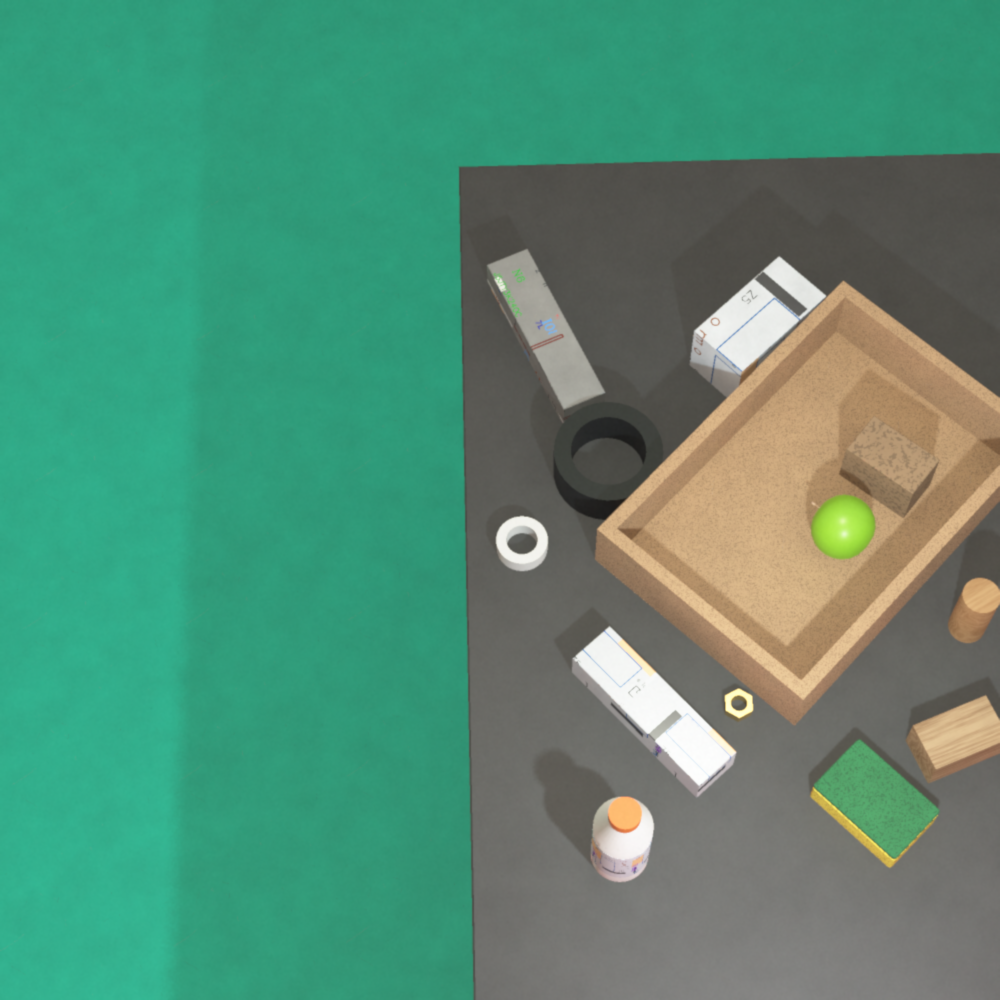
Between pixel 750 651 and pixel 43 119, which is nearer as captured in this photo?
pixel 750 651

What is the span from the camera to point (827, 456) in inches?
87.68

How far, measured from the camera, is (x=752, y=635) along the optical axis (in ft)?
7.039

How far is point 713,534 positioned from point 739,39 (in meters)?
1.291

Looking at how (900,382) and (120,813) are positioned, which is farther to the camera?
(120,813)

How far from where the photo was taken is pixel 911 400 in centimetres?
225.3

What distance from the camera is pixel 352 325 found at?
3052mm

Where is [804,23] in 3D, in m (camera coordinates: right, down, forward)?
(0.458, -0.717, 3.261)

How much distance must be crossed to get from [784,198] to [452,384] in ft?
2.521

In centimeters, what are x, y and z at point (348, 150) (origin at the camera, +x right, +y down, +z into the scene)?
(-22.2, -51.2, 317.5)

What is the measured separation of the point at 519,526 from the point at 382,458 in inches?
31.73

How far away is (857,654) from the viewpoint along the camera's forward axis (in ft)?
6.981

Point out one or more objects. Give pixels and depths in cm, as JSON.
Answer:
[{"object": "block", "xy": [955, 739], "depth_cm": 205.4}]

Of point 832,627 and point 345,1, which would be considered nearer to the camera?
point 832,627

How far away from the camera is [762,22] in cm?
326.3

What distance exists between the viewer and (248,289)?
307.8 cm

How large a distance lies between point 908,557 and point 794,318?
0.269 m

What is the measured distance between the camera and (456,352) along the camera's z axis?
3.032 m
